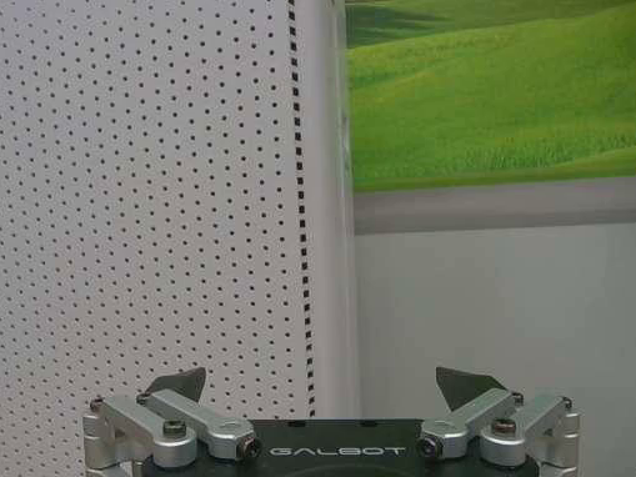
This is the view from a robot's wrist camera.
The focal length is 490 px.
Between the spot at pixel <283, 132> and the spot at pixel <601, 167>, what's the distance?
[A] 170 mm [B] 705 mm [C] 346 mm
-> B
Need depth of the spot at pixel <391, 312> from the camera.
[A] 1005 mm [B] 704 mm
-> A
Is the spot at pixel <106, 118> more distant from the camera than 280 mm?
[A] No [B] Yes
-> B
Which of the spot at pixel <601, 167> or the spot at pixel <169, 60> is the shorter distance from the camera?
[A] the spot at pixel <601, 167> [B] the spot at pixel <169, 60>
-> B
